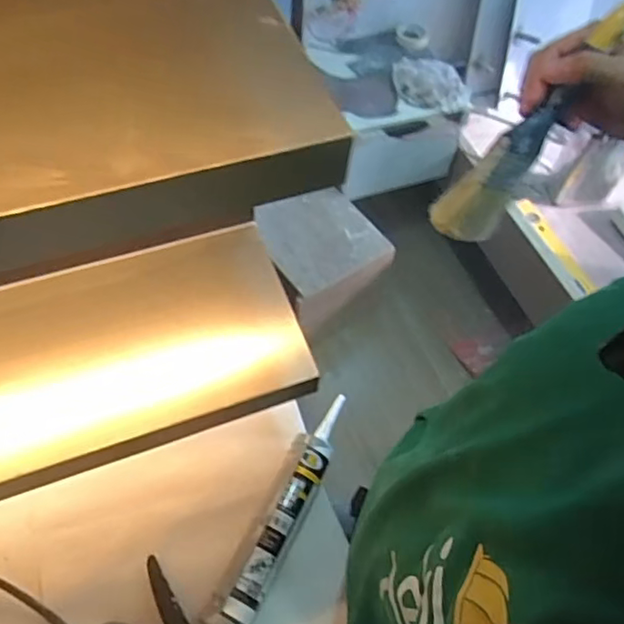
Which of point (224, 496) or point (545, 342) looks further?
point (224, 496)

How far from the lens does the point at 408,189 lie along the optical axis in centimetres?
170.0

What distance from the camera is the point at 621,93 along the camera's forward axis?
45.6 centimetres

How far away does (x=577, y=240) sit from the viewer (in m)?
1.426

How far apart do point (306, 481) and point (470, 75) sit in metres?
1.454

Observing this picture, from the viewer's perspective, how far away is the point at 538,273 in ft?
5.492

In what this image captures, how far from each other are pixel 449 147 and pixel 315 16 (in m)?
0.506

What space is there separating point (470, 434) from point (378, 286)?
1388mm

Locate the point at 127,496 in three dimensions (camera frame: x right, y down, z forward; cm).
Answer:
(-22.3, 22.3, 70.4)

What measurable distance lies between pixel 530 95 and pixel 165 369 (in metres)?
0.606

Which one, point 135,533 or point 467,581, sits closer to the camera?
point 467,581

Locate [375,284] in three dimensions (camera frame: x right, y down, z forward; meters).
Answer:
(0.191, -0.084, 1.736)

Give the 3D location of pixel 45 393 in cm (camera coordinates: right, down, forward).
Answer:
(-37.4, 11.4, 81.5)

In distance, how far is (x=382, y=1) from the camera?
1.557 meters

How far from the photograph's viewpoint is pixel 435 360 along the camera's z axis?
5.652 feet

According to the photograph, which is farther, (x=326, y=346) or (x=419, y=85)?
(x=326, y=346)

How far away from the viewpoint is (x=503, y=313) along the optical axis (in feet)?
5.518

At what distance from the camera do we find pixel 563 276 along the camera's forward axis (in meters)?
1.423

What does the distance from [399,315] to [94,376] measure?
1.069 meters

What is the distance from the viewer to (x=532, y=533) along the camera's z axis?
0.247 metres

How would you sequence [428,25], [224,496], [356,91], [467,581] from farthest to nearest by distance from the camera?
[428,25], [356,91], [224,496], [467,581]

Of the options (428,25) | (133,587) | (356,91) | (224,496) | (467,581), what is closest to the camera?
(467,581)

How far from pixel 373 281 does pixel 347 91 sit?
55.0 centimetres
